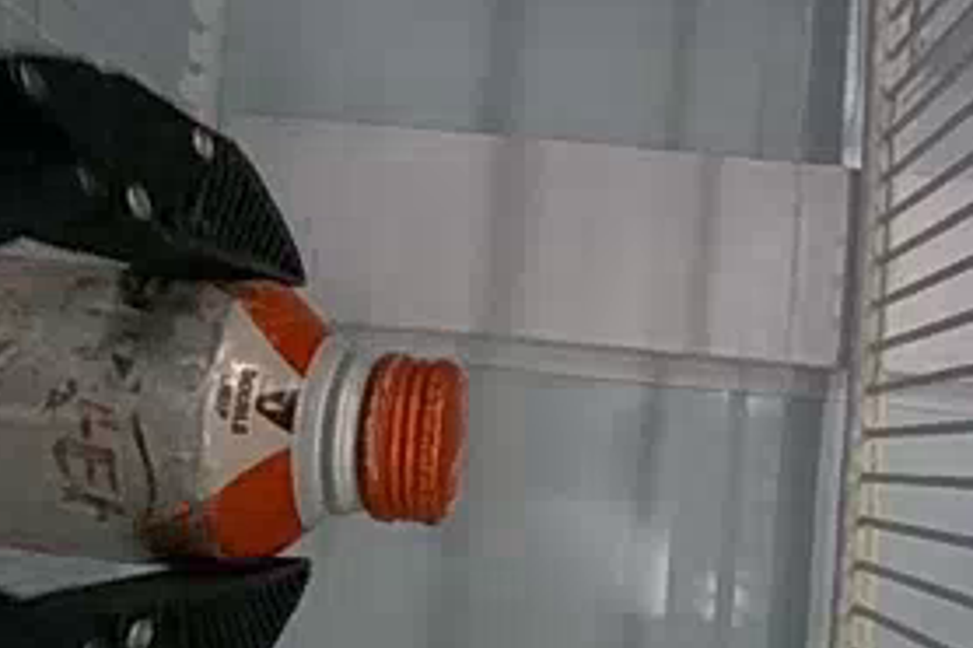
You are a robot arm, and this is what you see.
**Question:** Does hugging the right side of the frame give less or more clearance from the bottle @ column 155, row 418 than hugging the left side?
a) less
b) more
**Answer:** b

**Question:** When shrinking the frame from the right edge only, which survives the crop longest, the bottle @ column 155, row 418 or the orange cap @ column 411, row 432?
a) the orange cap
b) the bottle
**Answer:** b

